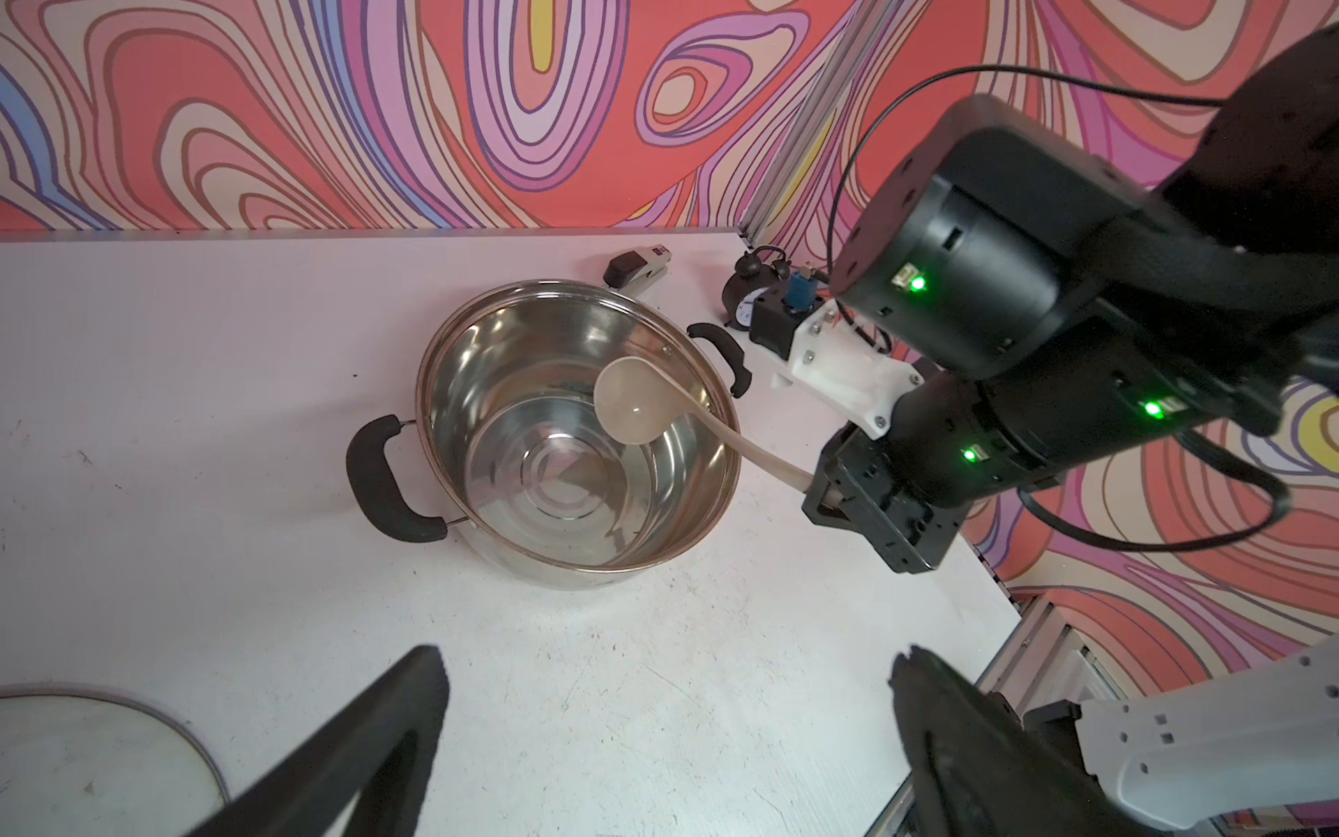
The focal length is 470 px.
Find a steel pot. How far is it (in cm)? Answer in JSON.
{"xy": [583, 510], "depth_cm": 44.9}
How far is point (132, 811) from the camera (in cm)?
25.4
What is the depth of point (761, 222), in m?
0.908
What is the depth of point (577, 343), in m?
0.464
